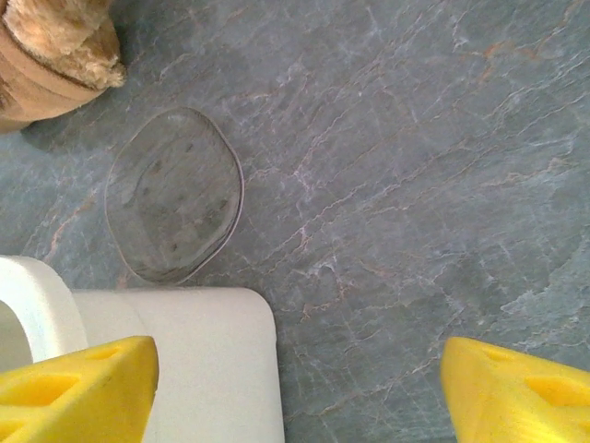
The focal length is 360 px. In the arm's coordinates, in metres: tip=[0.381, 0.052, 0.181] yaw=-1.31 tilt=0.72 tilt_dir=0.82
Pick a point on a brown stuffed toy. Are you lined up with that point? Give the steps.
Brown stuffed toy: pixel (60, 57)
Spot straight below the gripper: (403, 302)
Offset right in the picture ≈ -0.270 m
Offset up in the picture ≈ 0.206 m
Picture right, in the arm's axes = (cos(yaw), sin(yaw)) = (cos(-1.31), sin(-1.31)) = (0.258, -0.966)
Picture up, in the arm's axes = (-sin(yaw), cos(yaw)) = (0.966, 0.258)
Move = offset right × picture right + offset up × picture up = -0.270 × (0.258, -0.966) + 0.206 × (0.966, 0.258) = (0.129, 0.314) m
Target = tip + move = (0.381, 0.052) + (0.129, 0.314) = (0.510, 0.366) m
Distance to move = √(0.129² + 0.314²) = 0.339 m
Lined up (within 0.02 m)? 0.339 ≥ 0.02, so no
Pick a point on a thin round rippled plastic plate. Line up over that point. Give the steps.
Thin round rippled plastic plate: pixel (175, 185)
Spot straight below the gripper: (403, 302)
Offset right in the picture ≈ -0.196 m
Offset up in the picture ≈ 0.098 m
Picture right, in the arm's axes = (cos(yaw), sin(yaw)) = (cos(-1.31), sin(-1.31)) = (0.258, -0.966)
Picture up, in the arm's axes = (-sin(yaw), cos(yaw)) = (0.966, 0.258)
Move = offset right × picture right + offset up × picture up = -0.196 × (0.258, -0.966) + 0.098 × (0.966, 0.258) = (0.044, 0.215) m
Target = tip + move = (0.381, 0.052) + (0.044, 0.215) = (0.425, 0.267) m
Distance to move = √(0.044² + 0.215²) = 0.219 m
Lined up before the move (within 0.02 m)? 0.219 ≥ 0.02, so no
